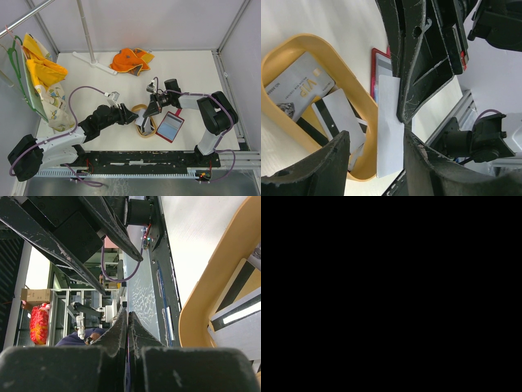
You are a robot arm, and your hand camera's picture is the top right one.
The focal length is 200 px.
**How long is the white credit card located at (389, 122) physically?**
about 0.085 meters

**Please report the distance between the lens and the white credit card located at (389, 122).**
about 0.170 meters

